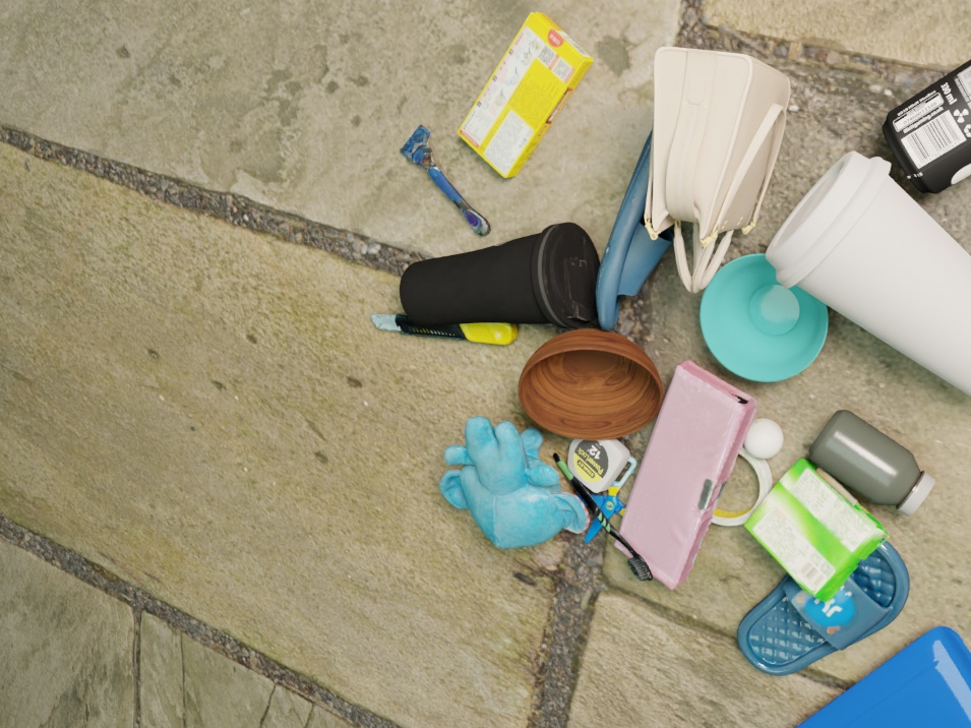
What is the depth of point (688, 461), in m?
0.938
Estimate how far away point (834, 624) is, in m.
0.909
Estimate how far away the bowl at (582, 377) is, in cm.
96.5
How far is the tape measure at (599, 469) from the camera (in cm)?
102.0
